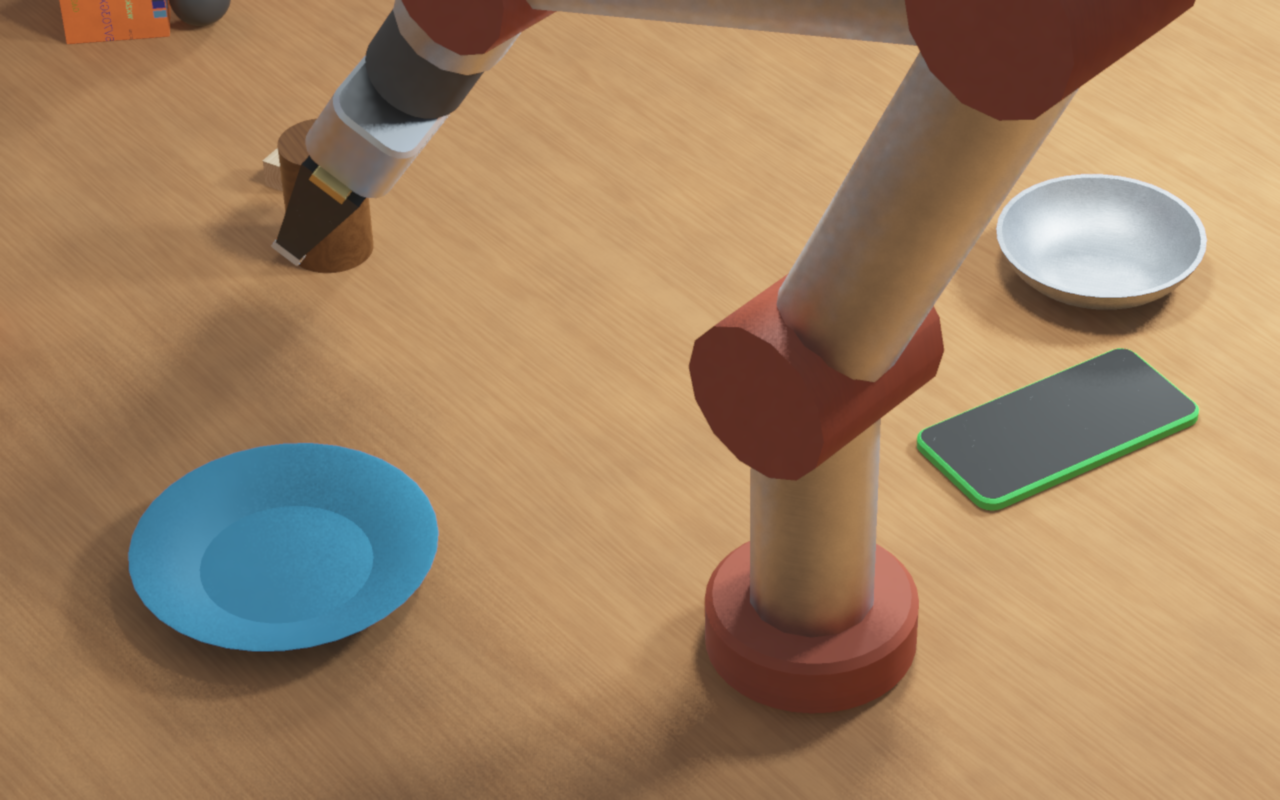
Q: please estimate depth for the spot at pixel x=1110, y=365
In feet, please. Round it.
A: About 5 ft.
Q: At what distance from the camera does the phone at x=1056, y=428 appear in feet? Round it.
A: About 5 ft.
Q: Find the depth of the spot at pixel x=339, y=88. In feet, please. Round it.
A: About 5 ft.
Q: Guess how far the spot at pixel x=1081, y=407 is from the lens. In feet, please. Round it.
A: About 5 ft.
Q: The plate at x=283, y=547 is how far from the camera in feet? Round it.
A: About 5 ft.
